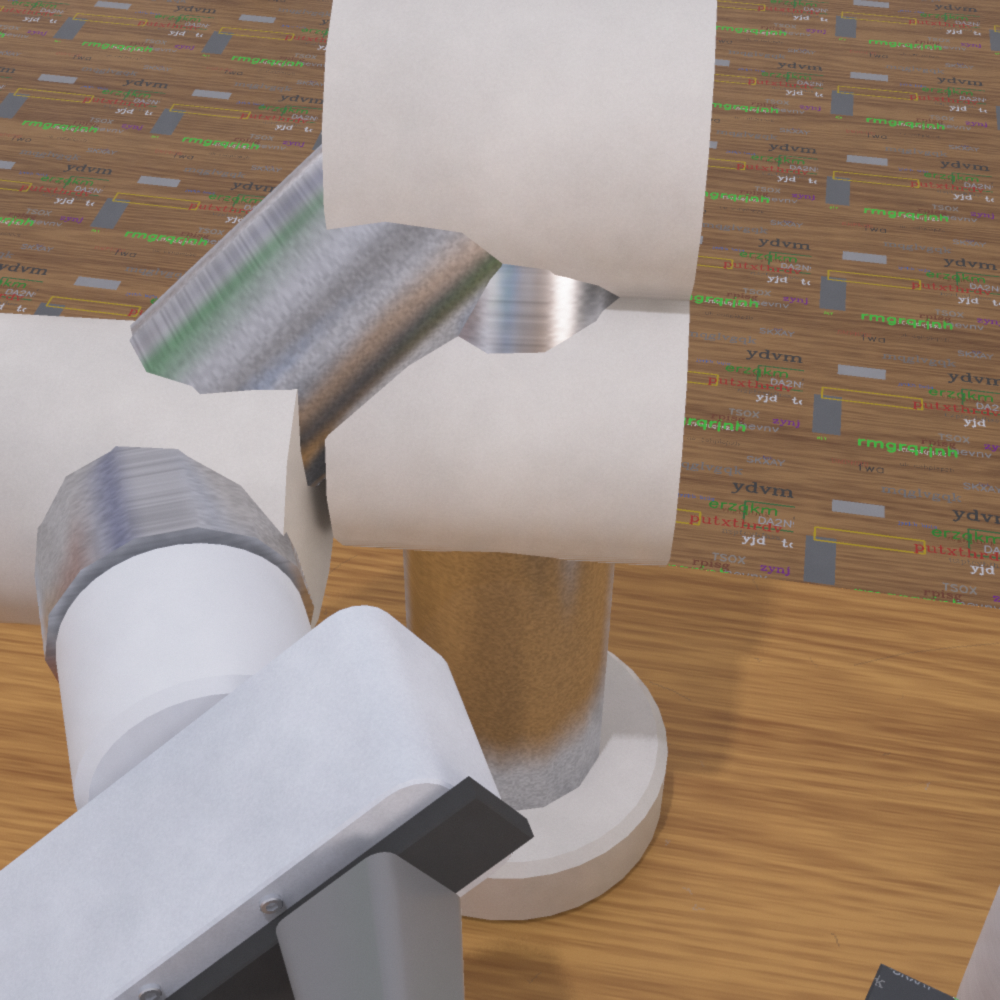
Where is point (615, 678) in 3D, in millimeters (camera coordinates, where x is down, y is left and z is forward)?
(70, -45, 631)

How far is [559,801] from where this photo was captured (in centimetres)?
58.8

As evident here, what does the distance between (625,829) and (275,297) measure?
0.815 feet

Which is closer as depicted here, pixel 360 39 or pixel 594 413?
pixel 360 39

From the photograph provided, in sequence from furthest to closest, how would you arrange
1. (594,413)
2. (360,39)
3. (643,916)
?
1. (643,916)
2. (594,413)
3. (360,39)

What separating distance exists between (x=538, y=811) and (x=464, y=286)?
0.223 metres

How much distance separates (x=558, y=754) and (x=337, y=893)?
9.78 inches

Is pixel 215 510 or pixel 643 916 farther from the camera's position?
pixel 643 916

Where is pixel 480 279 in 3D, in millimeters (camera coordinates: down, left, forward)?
(-60, 5, 444)

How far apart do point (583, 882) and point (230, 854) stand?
0.262 metres

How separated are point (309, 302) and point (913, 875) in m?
0.331

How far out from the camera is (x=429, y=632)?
536 millimetres

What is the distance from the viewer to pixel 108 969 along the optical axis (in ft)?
1.135

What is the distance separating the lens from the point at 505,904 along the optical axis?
0.581m

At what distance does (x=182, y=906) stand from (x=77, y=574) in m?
0.103

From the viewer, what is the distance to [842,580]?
1586mm

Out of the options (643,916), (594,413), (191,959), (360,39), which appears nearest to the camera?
(191,959)

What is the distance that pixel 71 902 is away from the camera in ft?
1.198

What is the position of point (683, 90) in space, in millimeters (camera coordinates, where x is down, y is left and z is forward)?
(-105, -47, 415)

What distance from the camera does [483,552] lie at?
19.48 inches

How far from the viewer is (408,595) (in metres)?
0.544

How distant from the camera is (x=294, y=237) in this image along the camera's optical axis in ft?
1.446

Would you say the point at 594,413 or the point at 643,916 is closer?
the point at 594,413
